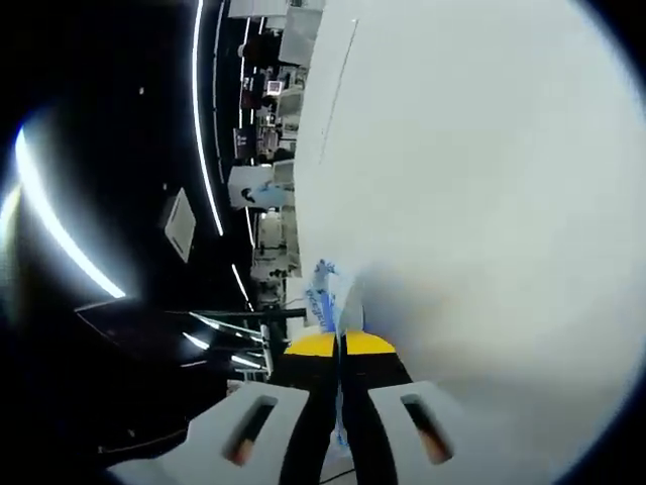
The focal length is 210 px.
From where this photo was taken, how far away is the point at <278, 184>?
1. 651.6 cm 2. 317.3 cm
2.
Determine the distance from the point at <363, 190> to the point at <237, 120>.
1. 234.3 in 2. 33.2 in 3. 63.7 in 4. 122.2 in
1.
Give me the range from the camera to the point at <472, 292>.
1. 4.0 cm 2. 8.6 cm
2.
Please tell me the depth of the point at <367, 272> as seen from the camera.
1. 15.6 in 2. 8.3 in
2.
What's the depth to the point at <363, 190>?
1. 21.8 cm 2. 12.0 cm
1.
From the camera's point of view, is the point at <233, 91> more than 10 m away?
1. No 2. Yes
1.
